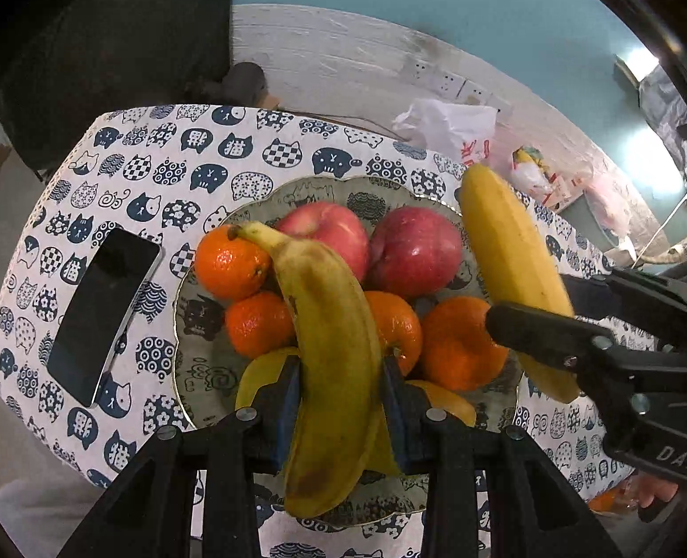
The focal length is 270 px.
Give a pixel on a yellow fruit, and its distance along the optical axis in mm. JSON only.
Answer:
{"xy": [261, 374], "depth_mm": 139}

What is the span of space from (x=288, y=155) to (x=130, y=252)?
0.594 ft

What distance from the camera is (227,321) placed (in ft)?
0.533

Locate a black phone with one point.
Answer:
(102,313)

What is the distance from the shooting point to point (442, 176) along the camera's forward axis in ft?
0.885

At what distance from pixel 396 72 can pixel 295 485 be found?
84.1 cm

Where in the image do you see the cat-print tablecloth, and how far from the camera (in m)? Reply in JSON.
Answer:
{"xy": [133, 170], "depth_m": 0.219}

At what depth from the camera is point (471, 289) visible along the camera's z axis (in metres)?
0.229

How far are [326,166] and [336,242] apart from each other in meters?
0.131

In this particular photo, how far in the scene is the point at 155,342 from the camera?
6.93 inches

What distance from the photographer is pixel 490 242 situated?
0.095 m

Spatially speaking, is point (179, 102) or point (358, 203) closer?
point (358, 203)

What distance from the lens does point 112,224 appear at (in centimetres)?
19.9

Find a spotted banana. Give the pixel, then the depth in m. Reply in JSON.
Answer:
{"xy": [332, 356], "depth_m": 0.103}

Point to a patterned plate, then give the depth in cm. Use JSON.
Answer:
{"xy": [194, 370], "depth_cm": 14.4}

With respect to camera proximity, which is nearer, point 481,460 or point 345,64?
point 481,460

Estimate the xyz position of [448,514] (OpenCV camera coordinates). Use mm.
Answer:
(23, 51, 39)

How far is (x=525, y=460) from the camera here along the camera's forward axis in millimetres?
50

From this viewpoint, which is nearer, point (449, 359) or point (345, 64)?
point (449, 359)

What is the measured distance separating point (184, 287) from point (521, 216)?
189mm

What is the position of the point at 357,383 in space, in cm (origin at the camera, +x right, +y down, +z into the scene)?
(0.6, 4.1, 10.2)

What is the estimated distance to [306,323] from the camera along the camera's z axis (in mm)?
109
